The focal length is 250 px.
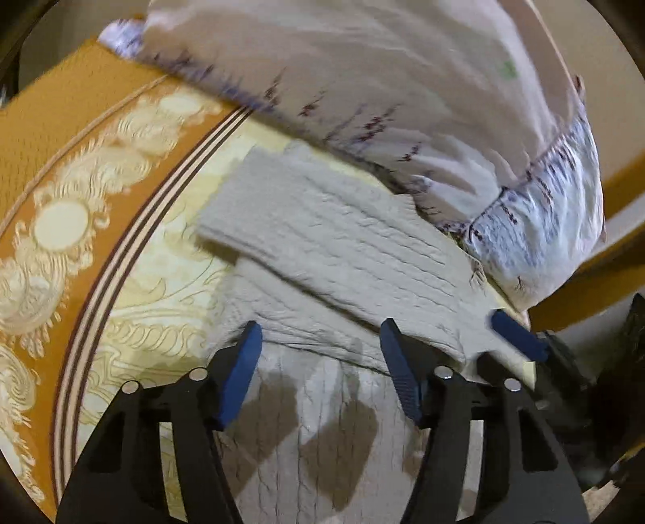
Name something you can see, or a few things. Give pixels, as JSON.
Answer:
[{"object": "grey cable-knit garment", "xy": [335, 246]}]

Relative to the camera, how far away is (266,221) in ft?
0.472

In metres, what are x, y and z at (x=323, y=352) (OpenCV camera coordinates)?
(0.001, 0.053, 0.139)

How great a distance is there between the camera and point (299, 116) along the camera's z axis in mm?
209

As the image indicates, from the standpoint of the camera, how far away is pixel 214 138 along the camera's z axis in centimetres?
17.0

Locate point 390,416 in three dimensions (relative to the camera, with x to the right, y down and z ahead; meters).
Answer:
(0.050, 0.112, 0.149)

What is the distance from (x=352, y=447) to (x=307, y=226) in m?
0.145

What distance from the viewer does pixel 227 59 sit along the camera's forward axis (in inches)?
5.95

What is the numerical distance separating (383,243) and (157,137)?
19.0 cm

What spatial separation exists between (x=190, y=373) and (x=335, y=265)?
0.104m

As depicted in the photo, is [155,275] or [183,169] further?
[183,169]

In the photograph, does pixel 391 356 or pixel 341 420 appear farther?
pixel 341 420

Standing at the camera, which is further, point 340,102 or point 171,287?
point 340,102

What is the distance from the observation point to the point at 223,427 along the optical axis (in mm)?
60

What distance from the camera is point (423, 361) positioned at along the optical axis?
0.267 ft

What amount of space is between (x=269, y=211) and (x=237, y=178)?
0.104 ft

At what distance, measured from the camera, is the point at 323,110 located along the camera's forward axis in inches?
7.78

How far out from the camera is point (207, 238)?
136 millimetres
